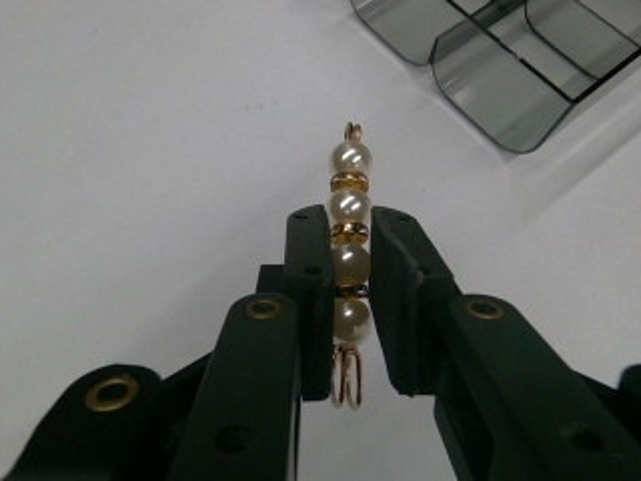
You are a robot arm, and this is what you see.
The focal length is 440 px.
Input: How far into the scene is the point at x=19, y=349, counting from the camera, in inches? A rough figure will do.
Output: The distance from the camera to the point at x=19, y=349 is 6 in.
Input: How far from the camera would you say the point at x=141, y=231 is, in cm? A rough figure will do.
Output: Along the camera's viewing axis, the point at x=141, y=231 is 18 cm out.
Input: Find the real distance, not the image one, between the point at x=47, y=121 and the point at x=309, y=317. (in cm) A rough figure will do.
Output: A straight line from the point at x=47, y=121 to the point at x=309, y=317 would be 19 cm long.
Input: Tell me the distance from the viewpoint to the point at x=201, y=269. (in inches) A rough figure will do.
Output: The camera sees the point at x=201, y=269 at a depth of 7 in.
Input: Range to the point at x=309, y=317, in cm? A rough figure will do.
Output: The point at x=309, y=317 has a depth from the camera of 8 cm.
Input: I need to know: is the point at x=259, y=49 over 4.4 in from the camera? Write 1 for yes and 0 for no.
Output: 1
